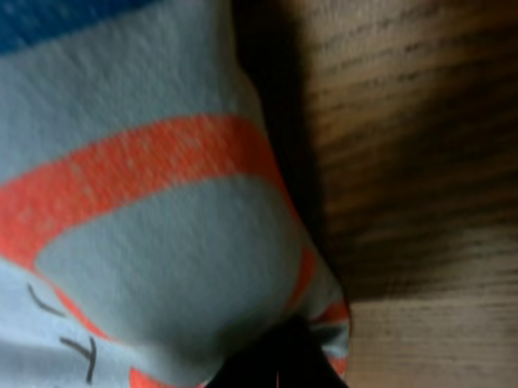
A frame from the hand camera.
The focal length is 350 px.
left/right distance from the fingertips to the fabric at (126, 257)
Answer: left by 2.6 cm
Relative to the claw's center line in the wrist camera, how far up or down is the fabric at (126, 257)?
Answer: up by 3.5 cm
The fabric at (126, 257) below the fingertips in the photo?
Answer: no
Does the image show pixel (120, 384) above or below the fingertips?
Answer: below
